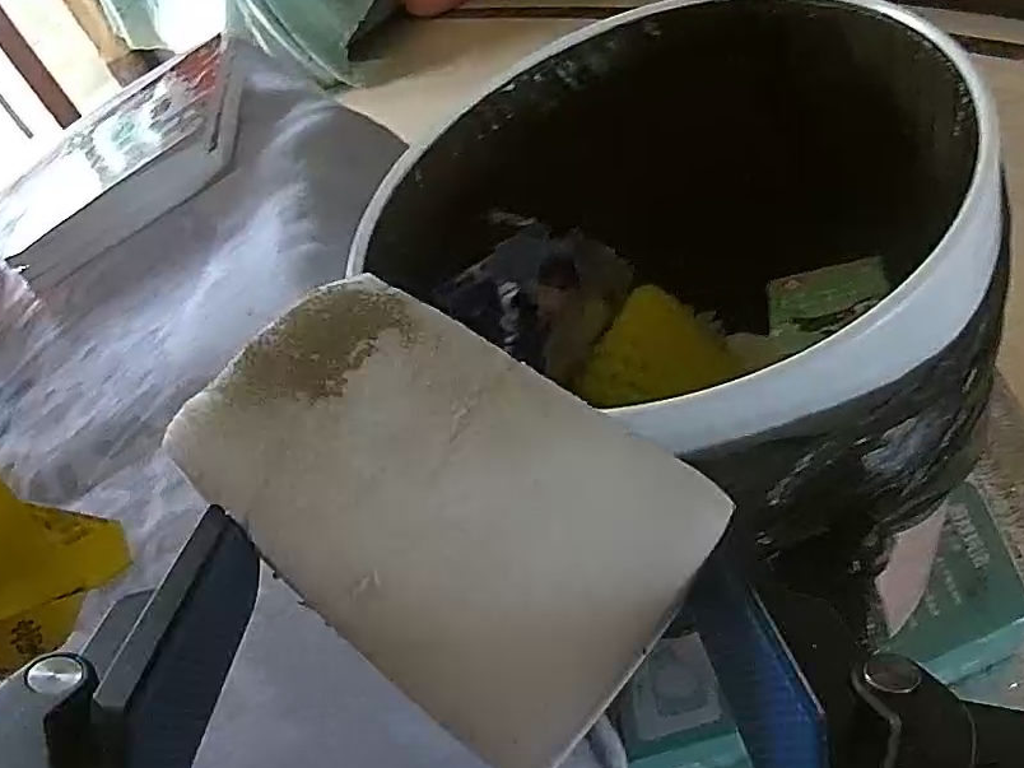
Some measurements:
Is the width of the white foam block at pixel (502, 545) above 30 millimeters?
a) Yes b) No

a

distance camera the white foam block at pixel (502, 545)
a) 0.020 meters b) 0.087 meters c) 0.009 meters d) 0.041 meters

b

